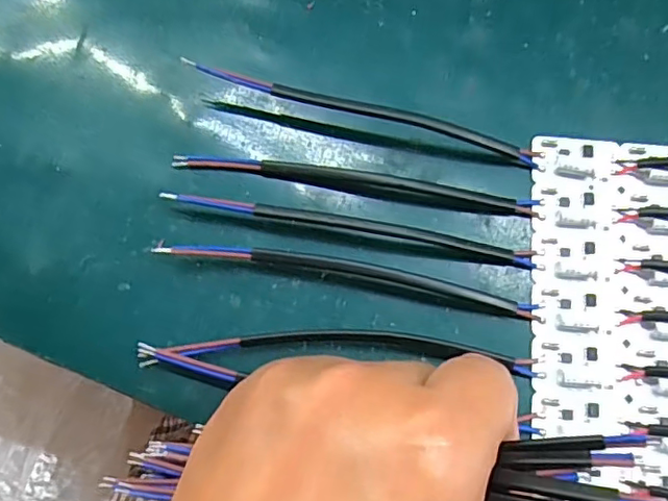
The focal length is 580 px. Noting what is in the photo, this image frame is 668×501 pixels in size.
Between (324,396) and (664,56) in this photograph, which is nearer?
(324,396)

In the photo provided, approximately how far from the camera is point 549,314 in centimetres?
21.3

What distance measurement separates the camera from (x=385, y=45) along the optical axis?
0.24 metres

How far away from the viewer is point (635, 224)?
0.22 meters

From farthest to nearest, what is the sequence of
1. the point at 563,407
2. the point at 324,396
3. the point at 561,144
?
the point at 561,144, the point at 563,407, the point at 324,396

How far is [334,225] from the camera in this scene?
0.727 ft

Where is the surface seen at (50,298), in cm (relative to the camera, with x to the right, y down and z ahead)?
(-10.4, 1.8, 21.6)

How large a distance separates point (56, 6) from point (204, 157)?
0.303 ft

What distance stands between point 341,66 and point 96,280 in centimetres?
12.6

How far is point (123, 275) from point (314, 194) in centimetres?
7.8

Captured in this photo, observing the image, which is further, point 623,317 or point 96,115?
point 96,115

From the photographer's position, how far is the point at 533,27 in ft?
0.79

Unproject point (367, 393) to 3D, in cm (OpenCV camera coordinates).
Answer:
(0.8, 3.3, 13.4)

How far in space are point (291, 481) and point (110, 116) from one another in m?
0.17

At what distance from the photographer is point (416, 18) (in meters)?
0.24

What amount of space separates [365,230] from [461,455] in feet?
0.36

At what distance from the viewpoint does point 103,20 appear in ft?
0.80

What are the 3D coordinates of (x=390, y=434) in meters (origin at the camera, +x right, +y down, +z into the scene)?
(0.012, 0.040, 0.126)

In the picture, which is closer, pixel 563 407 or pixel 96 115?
pixel 563 407

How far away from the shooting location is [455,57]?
236 millimetres

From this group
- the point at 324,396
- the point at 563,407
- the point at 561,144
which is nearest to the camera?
the point at 324,396

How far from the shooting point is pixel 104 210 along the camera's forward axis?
225mm

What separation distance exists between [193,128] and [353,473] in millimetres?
154
